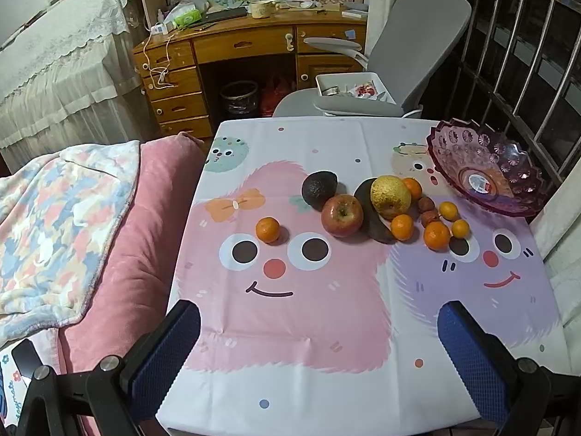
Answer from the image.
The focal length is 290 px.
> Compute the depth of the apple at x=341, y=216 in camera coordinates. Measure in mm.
427 millimetres.
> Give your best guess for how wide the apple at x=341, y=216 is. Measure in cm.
6.5 centimetres.
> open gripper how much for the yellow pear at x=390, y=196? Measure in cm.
6.3 centimetres.
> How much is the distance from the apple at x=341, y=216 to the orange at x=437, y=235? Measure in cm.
15.6 centimetres.
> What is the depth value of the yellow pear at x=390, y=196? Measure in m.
0.436 metres.
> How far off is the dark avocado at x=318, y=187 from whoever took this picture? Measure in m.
0.457 metres.
